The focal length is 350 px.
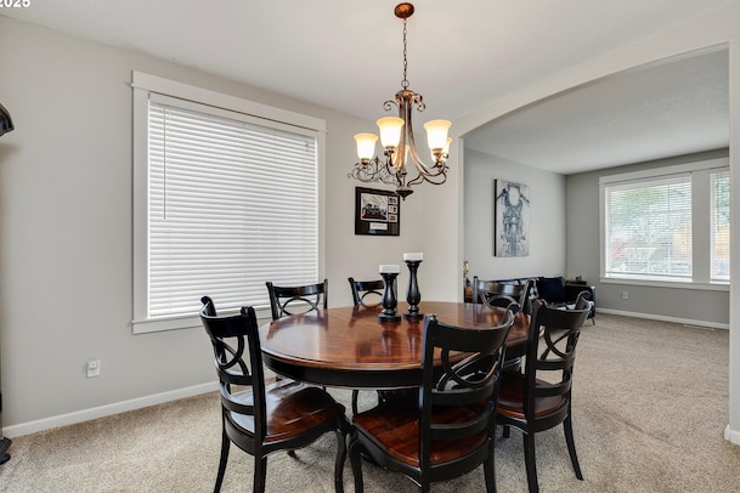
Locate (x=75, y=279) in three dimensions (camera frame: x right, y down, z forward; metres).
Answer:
(-2.03, 0.23, 2.38)

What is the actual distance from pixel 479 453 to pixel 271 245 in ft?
8.18

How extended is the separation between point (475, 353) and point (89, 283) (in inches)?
103

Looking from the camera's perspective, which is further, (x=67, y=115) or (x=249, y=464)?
(x=67, y=115)

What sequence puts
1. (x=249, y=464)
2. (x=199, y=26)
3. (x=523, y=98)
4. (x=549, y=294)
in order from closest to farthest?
(x=249, y=464), (x=199, y=26), (x=523, y=98), (x=549, y=294)

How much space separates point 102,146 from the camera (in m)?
2.48

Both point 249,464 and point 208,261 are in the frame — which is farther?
point 208,261

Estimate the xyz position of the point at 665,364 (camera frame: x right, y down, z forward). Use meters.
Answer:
(3.07, 1.23, 3.70)

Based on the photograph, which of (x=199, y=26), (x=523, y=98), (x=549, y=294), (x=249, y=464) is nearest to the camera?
(x=249, y=464)

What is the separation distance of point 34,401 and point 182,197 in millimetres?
1668

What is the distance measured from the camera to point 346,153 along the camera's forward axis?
3.81 metres

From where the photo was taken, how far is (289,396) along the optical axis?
176 cm

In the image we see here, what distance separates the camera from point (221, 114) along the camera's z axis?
2.99 meters

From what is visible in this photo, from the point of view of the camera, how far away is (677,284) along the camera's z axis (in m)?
5.71

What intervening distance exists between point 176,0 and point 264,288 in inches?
86.8

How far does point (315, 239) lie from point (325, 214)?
29 cm

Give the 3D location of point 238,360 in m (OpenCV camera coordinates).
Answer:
(-0.60, 0.52, 1.57)

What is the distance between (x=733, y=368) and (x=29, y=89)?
15.7 ft

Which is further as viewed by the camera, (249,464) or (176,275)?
(176,275)

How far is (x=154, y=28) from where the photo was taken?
7.67 ft

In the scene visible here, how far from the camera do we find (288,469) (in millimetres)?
1884

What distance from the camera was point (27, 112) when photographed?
2.25 m

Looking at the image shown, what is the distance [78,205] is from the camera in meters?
2.39
